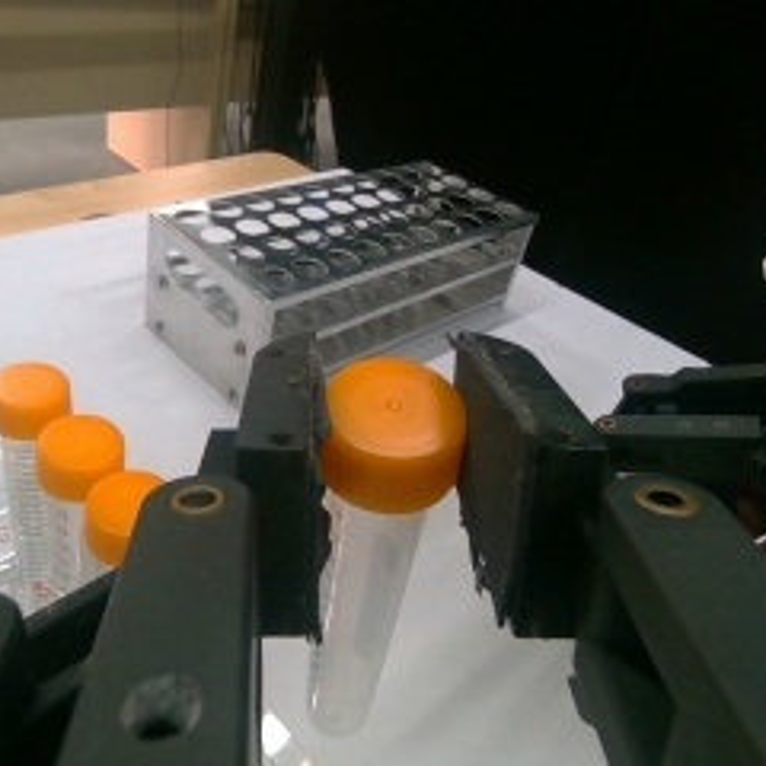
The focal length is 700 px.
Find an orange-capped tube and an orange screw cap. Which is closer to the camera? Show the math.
Orange-capped tube: at (394, 445), depth: about 9.5 cm
Orange screw cap: at (78, 448), depth: about 16.6 cm
Depths: 9.5 < 16.6
Answer: orange-capped tube
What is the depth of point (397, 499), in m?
0.095
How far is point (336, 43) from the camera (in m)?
1.491
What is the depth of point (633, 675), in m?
0.071
